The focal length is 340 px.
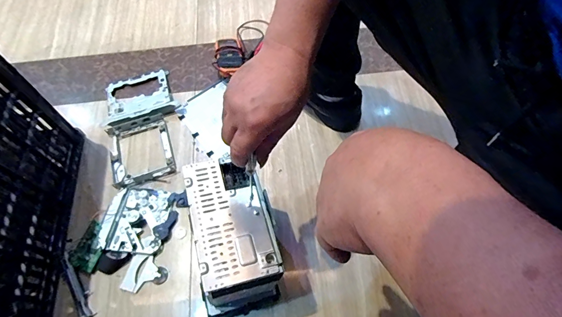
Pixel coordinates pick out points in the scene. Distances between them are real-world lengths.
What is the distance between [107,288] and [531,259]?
0.667m

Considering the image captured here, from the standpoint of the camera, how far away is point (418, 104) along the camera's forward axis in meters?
0.755

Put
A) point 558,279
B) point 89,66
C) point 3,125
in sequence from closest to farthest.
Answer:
1. point 558,279
2. point 3,125
3. point 89,66

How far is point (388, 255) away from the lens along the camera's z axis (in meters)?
0.143

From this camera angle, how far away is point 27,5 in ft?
3.212

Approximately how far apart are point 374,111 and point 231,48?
372 mm

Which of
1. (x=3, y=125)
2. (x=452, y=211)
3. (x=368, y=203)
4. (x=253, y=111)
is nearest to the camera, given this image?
(x=452, y=211)

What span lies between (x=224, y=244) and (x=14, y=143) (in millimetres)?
416

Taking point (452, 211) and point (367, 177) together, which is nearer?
point (452, 211)

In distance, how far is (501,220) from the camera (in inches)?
4.69

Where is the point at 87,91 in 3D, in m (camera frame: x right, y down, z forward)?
(-0.477, -0.164, 0.827)

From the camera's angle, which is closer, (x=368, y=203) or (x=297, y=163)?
(x=368, y=203)

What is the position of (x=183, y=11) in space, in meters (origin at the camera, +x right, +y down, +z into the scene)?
(-0.275, -0.414, 0.950)

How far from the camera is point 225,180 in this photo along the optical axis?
0.485m

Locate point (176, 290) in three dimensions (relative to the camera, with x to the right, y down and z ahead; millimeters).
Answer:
(-190, 240, 613)

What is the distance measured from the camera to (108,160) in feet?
2.393

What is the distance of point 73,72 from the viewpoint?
0.857 m

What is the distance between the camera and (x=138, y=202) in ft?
2.202

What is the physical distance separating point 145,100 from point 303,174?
0.406m

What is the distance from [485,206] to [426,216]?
20mm

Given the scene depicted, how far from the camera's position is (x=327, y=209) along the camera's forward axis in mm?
200

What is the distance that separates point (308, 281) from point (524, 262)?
20.85 inches
